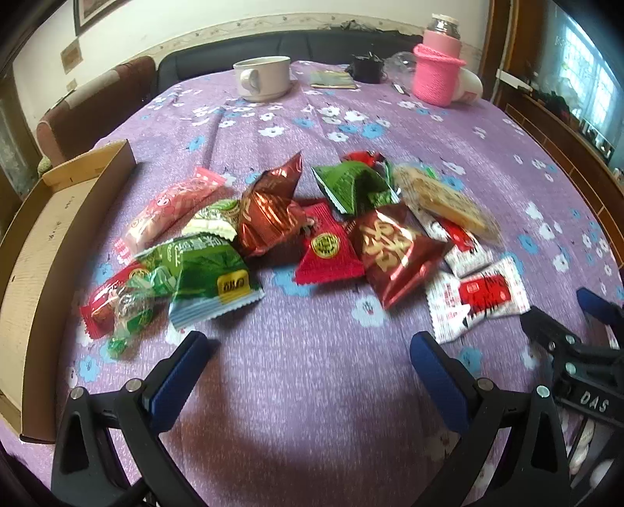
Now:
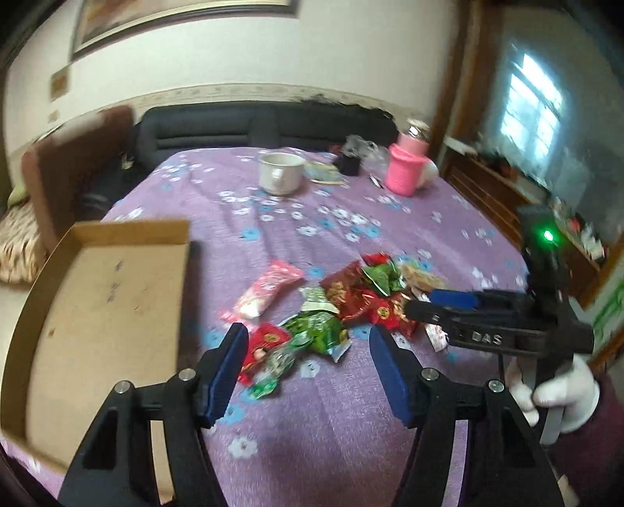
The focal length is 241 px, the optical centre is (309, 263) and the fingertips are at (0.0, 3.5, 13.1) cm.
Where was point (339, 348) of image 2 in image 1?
[213, 303]
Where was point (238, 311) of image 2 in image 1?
[125, 239]
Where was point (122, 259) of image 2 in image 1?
[72, 196]
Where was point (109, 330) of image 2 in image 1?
[40, 267]
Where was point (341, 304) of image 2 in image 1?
[246, 225]
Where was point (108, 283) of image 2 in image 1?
[55, 222]
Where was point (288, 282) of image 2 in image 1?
[197, 194]
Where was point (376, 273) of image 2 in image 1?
[338, 175]
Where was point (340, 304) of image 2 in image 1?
[245, 224]
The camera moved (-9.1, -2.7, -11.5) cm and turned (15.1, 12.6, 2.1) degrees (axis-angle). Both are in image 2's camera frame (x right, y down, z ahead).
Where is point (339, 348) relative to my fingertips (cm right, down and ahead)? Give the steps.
Match in image 1: (213, 303)
Lens distortion: small
Without the rotation = (213, 303) rotated by (-15.1, -12.6, -2.1) degrees = (134, 389)
Shift in x = 134 - 339 = -205 px
Pixels from centre = 134 - 309 = -175 px
Depth = (focal length × move right - pixels from centre × move ahead) / shift = (241 × (-9.1) - (-175) × (-11.5)) / (-205) = (-2193.1 - 2012.5) / (-205) = -4205.6 / (-205) = 20.5 cm
Right of the camera ≈ 2.7 cm
Down from the camera ≈ 7.5 cm
From the fingertips = (right, down, depth) - fingertips = (2.7, 7.5, 20.5) - (0.0, 3.5, 13.1) = (2.7, 4.0, 7.4) cm
Between the fingers? no
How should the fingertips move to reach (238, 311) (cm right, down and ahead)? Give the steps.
Match in image 1: (125, 239)
Lens distortion: too large to triangulate
Depth by eye ≈ 21.9 cm
Right of the camera ≈ -6.7 cm
Down from the camera ≈ 4.6 cm
From the fingertips = (right, down, depth) - fingertips = (-6.7, 4.6, 21.9) - (0.0, 3.5, 13.1) = (-6.7, 1.1, 8.8) cm
Between the fingers? no
